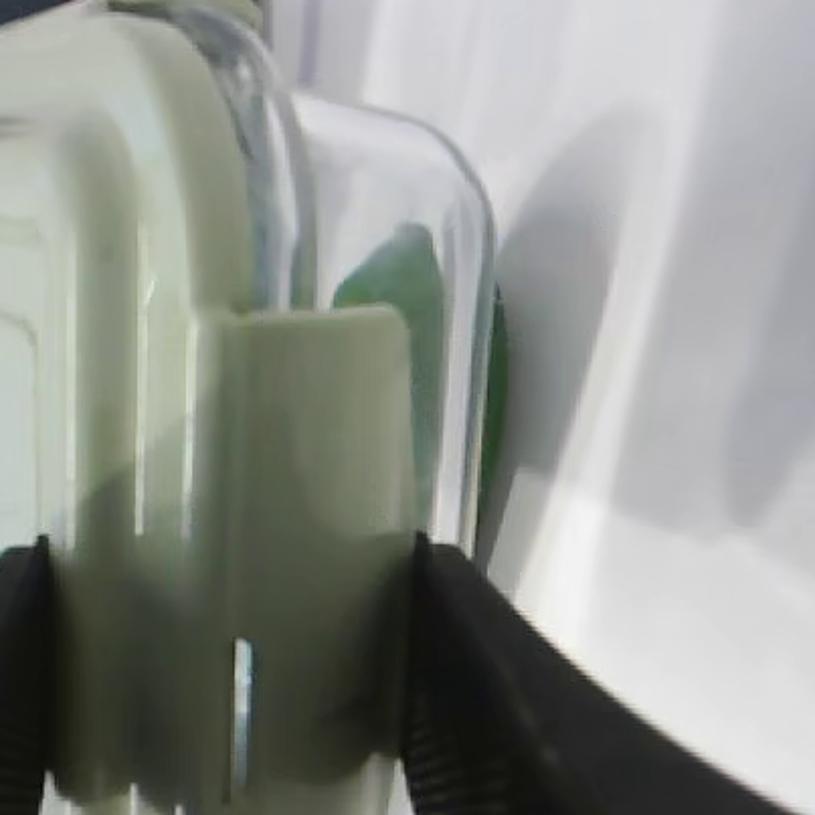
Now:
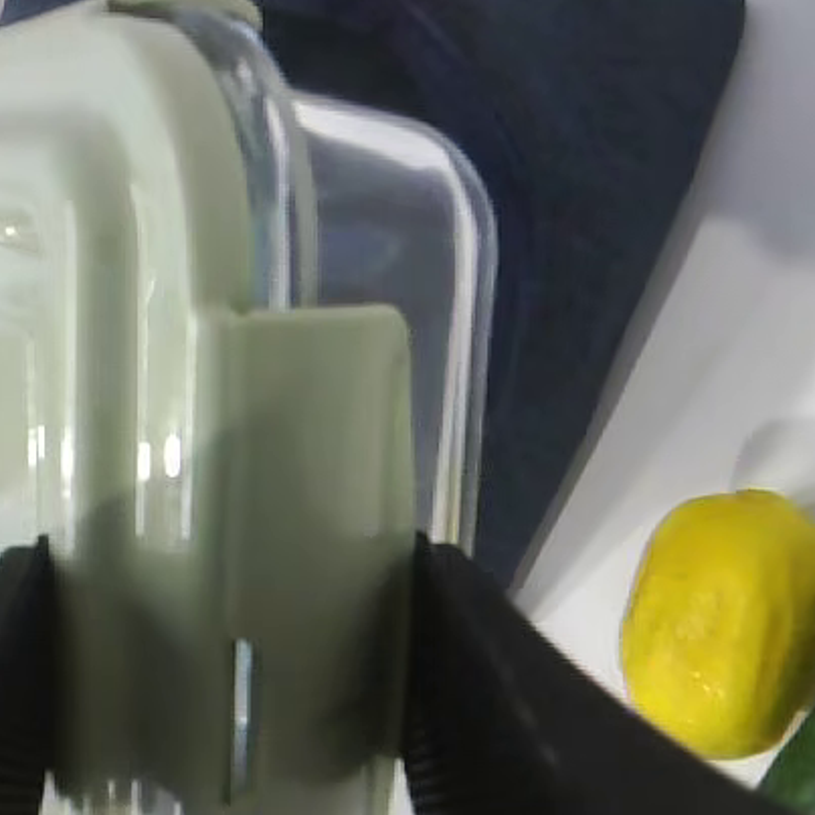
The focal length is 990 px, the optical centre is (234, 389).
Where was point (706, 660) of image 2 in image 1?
hidden
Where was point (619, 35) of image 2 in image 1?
hidden
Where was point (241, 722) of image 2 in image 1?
moved
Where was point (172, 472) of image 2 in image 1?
moved
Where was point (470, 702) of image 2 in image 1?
on the gripper
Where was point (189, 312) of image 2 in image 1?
moved
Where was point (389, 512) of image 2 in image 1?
moved
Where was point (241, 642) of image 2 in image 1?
moved
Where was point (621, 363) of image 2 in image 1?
hidden
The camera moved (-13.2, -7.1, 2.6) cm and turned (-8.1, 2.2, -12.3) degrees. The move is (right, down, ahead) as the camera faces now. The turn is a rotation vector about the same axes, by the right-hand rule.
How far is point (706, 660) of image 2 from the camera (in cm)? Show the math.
Same point in image 1: hidden, so can't triangulate
Depth by eye ≈ 24.9 cm
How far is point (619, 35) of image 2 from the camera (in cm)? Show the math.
Same point in image 1: hidden, so can't triangulate
Depth by eye ≈ 28.5 cm
